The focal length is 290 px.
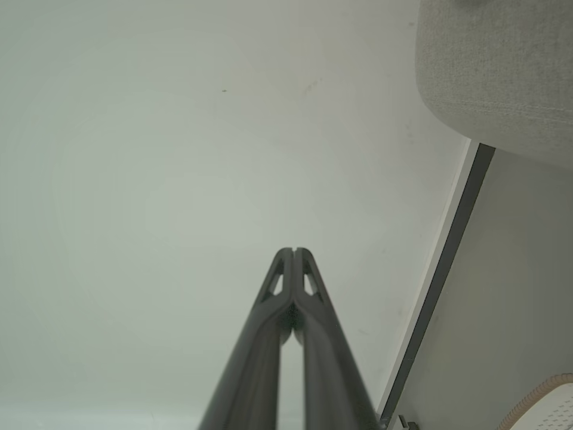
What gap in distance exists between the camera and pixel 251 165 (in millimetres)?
638

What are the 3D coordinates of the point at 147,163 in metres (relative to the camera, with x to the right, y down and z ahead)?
(-0.293, -0.107, 0.625)

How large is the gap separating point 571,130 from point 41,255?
93.3cm

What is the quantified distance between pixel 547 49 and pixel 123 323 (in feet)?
3.100

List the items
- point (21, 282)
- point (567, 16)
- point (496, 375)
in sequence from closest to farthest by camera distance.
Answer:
point (567, 16), point (496, 375), point (21, 282)

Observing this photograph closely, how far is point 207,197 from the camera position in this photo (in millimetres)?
661

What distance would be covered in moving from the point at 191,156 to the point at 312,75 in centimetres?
29.3

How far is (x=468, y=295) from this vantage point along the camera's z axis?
69.0 centimetres

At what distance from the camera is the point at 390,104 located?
1.983ft

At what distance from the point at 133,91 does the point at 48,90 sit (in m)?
0.158

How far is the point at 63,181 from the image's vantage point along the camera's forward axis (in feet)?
2.058

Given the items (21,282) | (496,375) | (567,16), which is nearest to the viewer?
(567,16)

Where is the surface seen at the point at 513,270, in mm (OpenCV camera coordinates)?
(463, 113, 566)

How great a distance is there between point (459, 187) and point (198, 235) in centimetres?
62.4

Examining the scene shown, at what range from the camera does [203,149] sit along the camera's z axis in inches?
24.44

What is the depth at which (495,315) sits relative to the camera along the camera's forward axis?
598 mm

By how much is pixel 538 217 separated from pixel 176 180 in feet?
2.383

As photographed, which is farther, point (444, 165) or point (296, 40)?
point (444, 165)

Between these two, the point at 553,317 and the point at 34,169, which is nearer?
the point at 553,317

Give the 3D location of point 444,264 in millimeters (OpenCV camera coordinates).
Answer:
(421, 132, 755)

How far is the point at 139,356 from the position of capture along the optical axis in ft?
2.725

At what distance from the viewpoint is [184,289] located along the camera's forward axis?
75.0cm

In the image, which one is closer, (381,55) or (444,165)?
(381,55)
